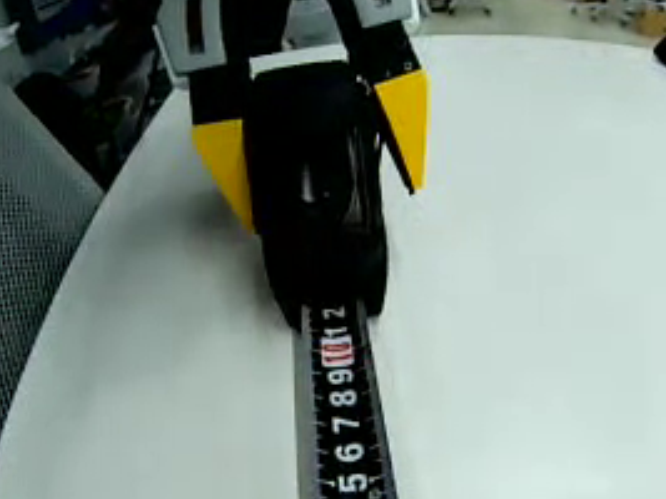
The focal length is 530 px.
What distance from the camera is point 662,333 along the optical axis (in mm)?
181

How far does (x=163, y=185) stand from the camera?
32.1 centimetres

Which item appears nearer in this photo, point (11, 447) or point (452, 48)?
point (11, 447)

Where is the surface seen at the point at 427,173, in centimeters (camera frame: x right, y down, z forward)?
(5.2, -4.3, 29.0)

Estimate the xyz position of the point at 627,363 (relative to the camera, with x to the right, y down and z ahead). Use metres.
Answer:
(0.109, 0.038, 0.171)

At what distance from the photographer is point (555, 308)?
19.8 centimetres

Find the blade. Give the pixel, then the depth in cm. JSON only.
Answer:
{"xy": [342, 460], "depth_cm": 13.9}

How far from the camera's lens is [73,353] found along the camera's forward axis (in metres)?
0.21

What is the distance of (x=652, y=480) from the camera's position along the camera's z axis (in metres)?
0.13

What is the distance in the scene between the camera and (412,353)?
7.31 inches

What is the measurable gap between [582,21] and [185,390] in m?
4.20

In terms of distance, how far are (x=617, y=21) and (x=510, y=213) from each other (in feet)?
14.04

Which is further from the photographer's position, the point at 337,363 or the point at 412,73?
the point at 412,73

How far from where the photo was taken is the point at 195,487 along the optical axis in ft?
0.50

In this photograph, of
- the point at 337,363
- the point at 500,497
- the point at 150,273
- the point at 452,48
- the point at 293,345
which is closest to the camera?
the point at 500,497

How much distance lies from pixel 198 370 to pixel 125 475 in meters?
0.05

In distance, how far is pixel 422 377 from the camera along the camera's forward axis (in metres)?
0.18

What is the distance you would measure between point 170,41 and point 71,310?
0.435 feet
